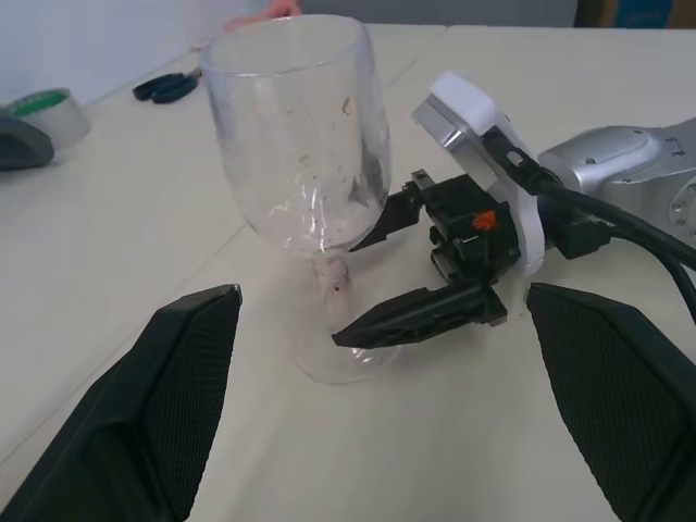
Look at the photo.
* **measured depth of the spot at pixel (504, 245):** 210 millimeters
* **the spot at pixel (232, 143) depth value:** 160 millimeters
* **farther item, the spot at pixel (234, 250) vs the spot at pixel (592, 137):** The spot at pixel (234, 250)
